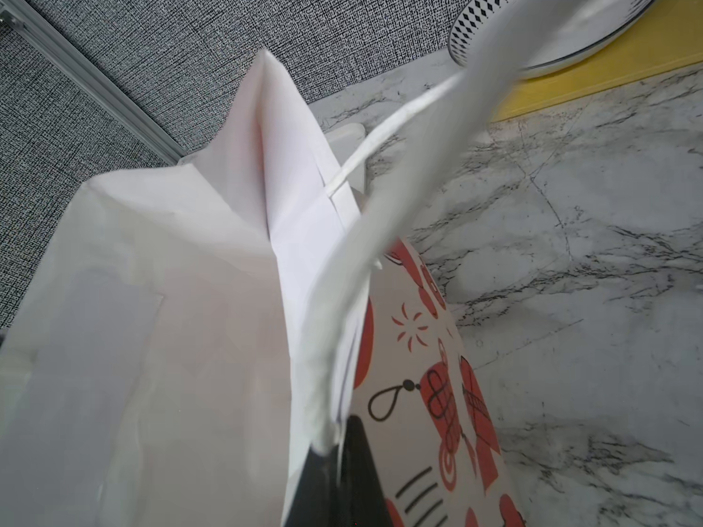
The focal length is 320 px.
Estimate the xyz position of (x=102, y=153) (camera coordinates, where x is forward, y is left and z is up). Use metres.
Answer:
(0.661, 0.547, 0.223)

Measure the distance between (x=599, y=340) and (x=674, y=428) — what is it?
0.194 feet

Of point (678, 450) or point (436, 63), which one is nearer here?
point (678, 450)

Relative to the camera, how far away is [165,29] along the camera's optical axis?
56.1 cm

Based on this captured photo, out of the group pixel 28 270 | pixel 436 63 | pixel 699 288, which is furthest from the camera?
pixel 28 270

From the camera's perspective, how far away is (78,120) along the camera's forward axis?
0.62m

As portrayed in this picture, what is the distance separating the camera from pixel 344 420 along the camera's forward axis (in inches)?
3.50

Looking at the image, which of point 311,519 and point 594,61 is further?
point 594,61

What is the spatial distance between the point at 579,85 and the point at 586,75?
13 millimetres

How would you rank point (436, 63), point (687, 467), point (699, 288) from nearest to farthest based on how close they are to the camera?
point (687, 467)
point (699, 288)
point (436, 63)

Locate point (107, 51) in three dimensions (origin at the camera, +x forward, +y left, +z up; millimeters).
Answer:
(613, 498, 403)

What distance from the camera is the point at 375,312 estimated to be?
0.443 feet

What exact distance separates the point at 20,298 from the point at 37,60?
1.391ft

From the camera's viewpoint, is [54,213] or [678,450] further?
[54,213]

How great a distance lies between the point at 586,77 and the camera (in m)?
0.35

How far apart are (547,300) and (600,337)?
0.138 feet

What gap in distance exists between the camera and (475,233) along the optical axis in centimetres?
33.5

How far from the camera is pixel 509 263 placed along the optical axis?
304 millimetres

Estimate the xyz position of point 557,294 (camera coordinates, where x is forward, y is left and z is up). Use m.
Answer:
(0.273, -0.171, -0.024)

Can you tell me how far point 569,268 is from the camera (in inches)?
10.96

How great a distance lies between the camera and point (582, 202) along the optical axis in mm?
299

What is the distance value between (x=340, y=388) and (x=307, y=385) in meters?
0.01

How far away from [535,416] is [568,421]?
0.064 ft
